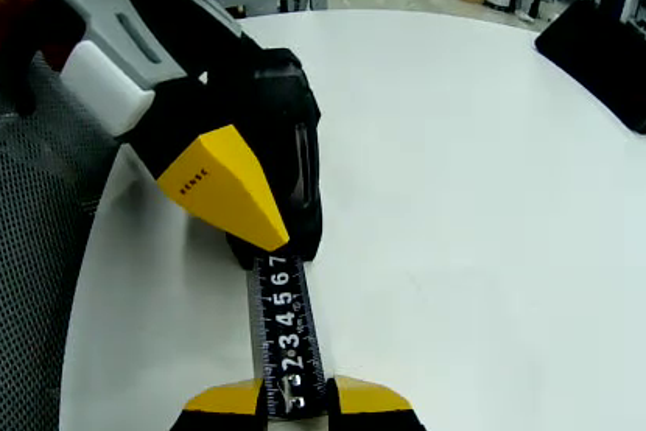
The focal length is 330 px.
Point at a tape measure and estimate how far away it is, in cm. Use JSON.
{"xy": [284, 332], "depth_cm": 12.7}
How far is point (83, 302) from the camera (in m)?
0.15
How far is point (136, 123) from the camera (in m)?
0.09
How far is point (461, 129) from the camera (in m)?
0.22
